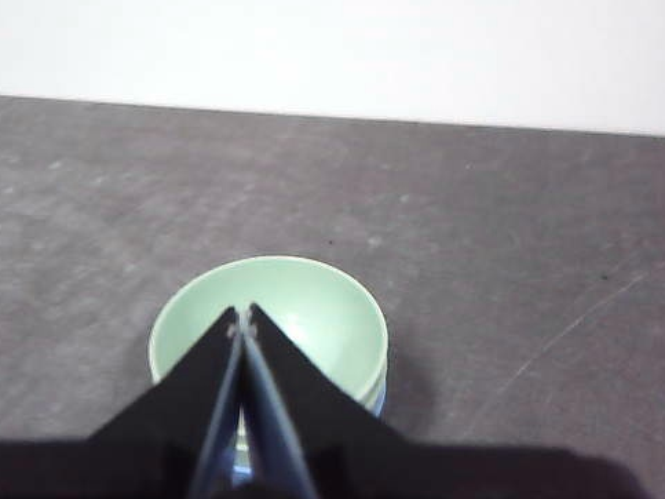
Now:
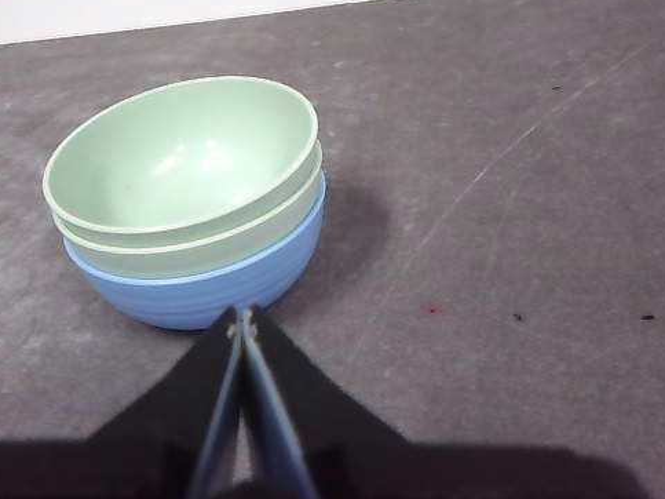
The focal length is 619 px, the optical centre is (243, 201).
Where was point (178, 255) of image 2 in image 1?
hidden
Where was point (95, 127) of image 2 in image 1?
[193, 290]
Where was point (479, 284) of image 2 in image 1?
hidden
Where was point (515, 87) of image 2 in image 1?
[567, 268]
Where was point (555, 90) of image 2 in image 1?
[604, 280]
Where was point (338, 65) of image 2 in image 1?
[404, 199]
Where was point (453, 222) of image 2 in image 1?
[492, 418]
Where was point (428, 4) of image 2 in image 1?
[497, 141]
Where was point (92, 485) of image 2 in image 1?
on the gripper
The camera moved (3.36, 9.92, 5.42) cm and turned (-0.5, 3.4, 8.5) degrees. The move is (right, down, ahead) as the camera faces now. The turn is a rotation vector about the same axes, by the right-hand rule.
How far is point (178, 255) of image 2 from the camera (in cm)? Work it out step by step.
Match in image 1: hidden, so can't triangulate
Estimated depth ~ 25.6 cm
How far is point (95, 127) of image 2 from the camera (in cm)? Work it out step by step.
Match in image 1: (193, 290)
Lens distortion: small
Corrected for the turn = (193, 290) rotated by (0.5, -3.4, -8.5) degrees = (169, 294)
Shift in y = 294 - 127 = 167 px
Pixels from centre = 294 - 201 = 93 px
Depth = (focal length * move down - pixels from centre * move ahead) / shift = (619 * 9.92 - 93 * 5.42) / 167 = (6140.48 - 504.06) / 167 = 5636.42 / 167 = 33.8 cm
